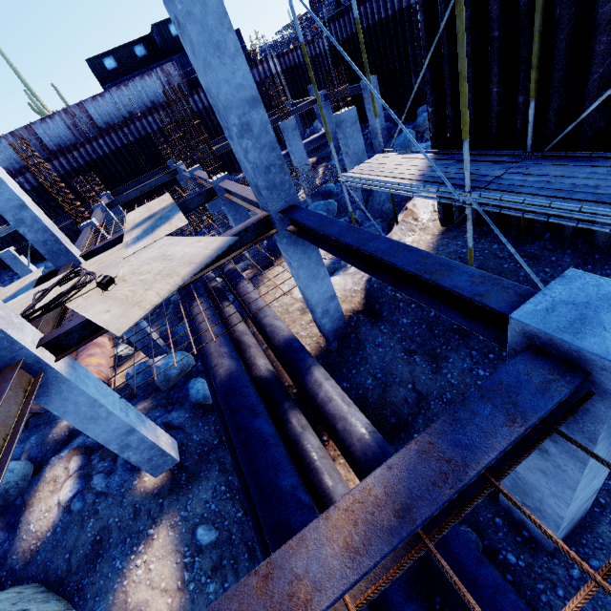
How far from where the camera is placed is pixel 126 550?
20.5 ft

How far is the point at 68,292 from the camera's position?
5.72 metres

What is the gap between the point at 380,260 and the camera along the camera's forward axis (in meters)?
3.62

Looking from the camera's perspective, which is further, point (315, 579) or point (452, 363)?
point (452, 363)

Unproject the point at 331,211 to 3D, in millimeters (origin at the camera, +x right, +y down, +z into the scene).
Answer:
(1266, -4535, 14734)

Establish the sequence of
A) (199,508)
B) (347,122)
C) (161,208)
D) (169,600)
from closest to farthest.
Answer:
(169,600)
(199,508)
(161,208)
(347,122)

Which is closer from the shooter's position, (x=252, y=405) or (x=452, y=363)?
(x=252, y=405)

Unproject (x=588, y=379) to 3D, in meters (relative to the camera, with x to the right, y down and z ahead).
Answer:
(1.61, 0.42, 1.74)

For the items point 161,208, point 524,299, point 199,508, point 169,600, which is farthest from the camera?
point 161,208

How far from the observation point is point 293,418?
5391 mm

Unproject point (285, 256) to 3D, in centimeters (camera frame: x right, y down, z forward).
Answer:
(-41, -104, 645)

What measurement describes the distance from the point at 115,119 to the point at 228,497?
2947 cm

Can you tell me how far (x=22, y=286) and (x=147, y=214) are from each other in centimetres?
388

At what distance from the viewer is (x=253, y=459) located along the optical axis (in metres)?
4.28

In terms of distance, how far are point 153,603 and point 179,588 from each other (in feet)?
1.56

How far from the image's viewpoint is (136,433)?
20.2ft

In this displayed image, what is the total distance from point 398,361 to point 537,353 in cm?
476

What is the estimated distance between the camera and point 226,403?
17.4 feet

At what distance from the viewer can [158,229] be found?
767 centimetres

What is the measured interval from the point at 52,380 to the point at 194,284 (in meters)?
4.98

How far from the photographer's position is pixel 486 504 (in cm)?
415

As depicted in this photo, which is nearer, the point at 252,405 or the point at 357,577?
the point at 357,577

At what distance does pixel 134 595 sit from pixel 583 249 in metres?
10.4
